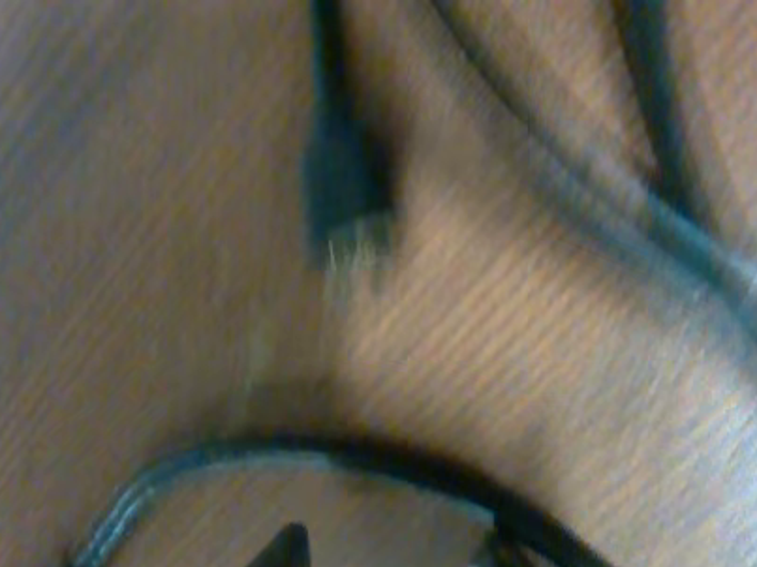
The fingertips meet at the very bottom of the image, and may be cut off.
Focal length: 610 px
the black plug at (346, 184) depth value ... 4.2 in.
alignment offset from the tool axis to the black plug at (346, 184) ... Left: 0.4 in / up: 2.0 in.
